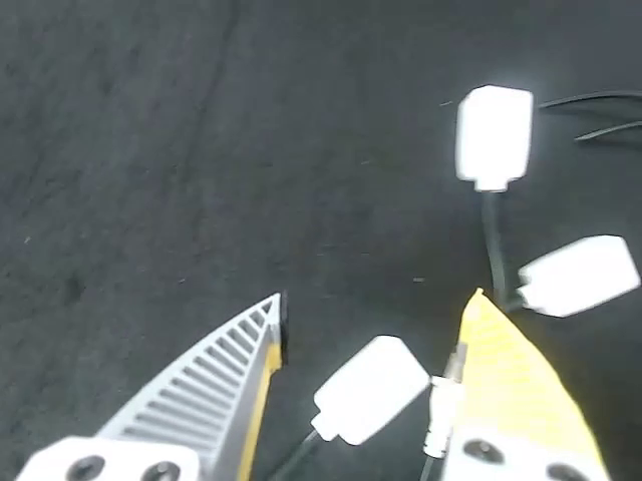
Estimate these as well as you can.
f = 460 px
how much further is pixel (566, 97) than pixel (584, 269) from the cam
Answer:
3.7 cm
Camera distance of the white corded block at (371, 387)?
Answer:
21.9 cm
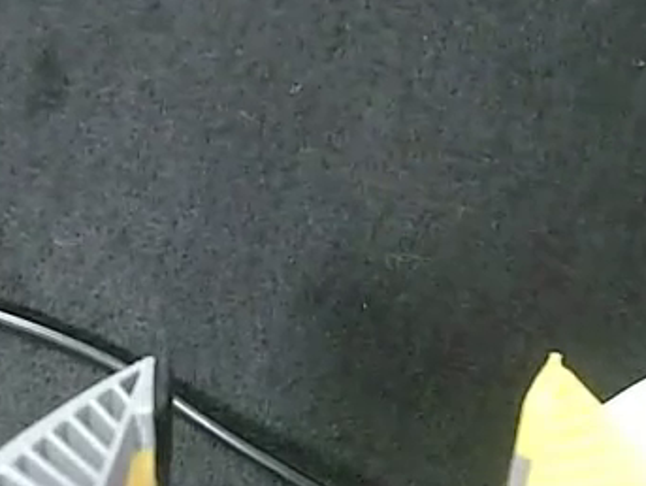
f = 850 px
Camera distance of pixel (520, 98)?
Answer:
18.5 cm
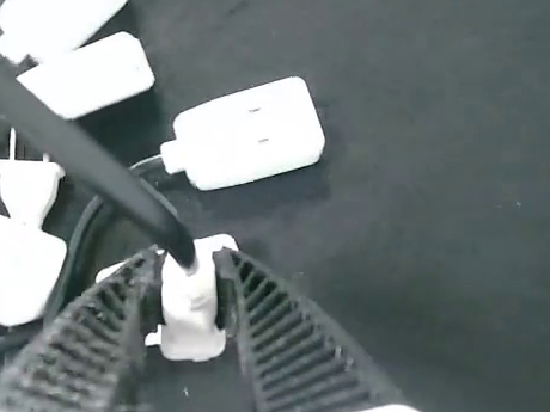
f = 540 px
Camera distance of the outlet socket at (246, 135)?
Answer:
19.2 cm
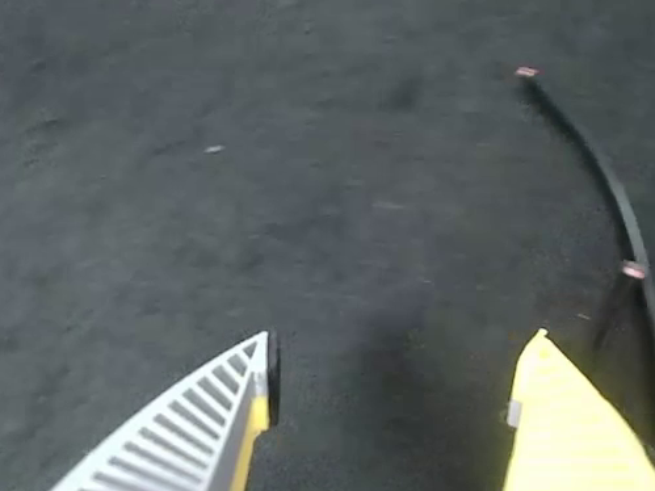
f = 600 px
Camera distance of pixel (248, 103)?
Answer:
17.3 cm
